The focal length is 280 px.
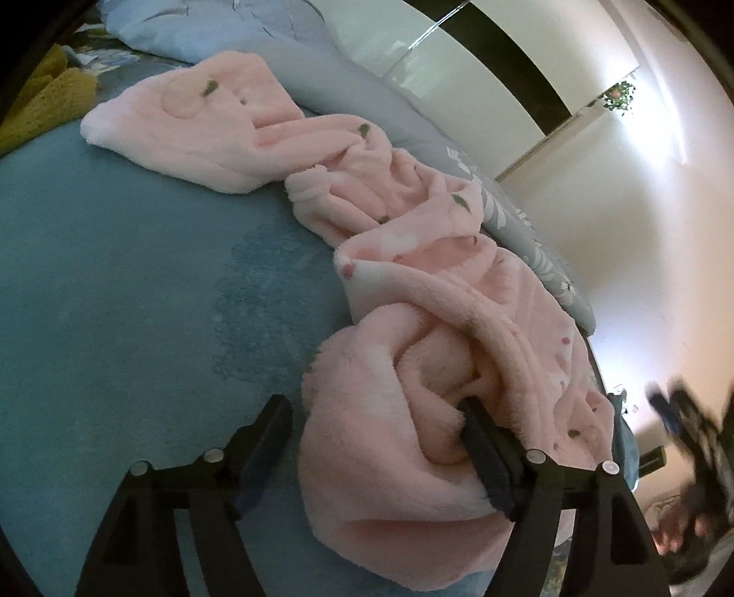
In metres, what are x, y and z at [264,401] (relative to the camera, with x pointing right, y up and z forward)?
(-0.047, -0.036, 0.115)

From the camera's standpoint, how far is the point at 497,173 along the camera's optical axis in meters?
1.60

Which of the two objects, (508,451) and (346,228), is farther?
(346,228)

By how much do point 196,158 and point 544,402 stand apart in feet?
0.71

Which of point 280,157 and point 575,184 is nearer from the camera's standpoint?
point 280,157

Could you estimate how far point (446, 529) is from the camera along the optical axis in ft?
0.25

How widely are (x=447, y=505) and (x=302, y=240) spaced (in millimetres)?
171

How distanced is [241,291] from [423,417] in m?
0.11

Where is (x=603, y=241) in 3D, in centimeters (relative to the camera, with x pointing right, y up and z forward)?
(203.9, 68.8, 174.6)

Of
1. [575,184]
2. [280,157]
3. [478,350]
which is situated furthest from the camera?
[575,184]

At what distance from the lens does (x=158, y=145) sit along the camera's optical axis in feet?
0.35

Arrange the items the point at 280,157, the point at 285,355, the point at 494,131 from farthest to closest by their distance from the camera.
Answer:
1. the point at 494,131
2. the point at 280,157
3. the point at 285,355

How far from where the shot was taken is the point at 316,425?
0.290 ft

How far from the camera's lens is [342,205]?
17.4 cm

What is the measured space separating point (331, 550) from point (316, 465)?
0.173 ft

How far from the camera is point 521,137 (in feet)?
4.48

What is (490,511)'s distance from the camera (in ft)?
0.23

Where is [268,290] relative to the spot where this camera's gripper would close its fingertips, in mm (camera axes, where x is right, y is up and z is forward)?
(-55, 51, 15)

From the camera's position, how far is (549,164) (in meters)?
2.41

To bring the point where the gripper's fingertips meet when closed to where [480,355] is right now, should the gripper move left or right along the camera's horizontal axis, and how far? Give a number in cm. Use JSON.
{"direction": "right", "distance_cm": 4.3}

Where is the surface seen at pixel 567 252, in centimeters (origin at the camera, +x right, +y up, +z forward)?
(180.8, 61.8, 206.3)

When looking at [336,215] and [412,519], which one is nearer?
[412,519]

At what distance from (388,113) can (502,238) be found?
0.33 meters

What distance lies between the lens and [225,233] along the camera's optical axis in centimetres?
14.3

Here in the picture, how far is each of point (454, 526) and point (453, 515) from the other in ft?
0.04

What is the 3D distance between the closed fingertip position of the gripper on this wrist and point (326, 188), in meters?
0.13

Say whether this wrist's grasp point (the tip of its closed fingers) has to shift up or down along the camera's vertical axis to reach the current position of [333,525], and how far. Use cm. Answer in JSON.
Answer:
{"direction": "down", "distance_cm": 4.2}
